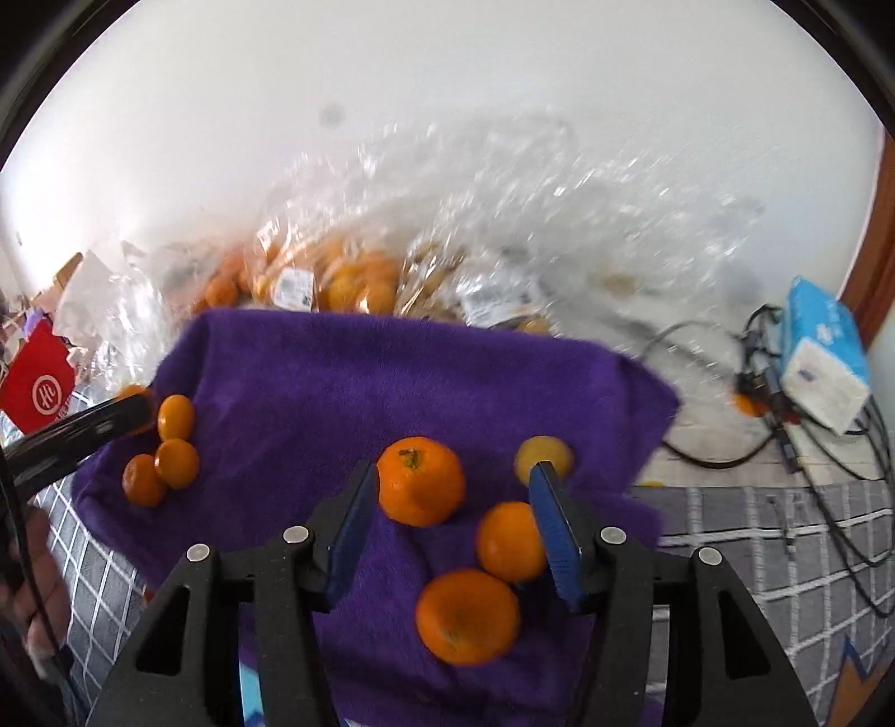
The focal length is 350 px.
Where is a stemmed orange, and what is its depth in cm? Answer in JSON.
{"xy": [420, 480], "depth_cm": 14.3}
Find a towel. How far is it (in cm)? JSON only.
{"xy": [391, 385], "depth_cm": 21.8}
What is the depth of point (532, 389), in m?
0.196
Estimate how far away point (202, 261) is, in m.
0.292
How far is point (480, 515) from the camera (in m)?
0.160
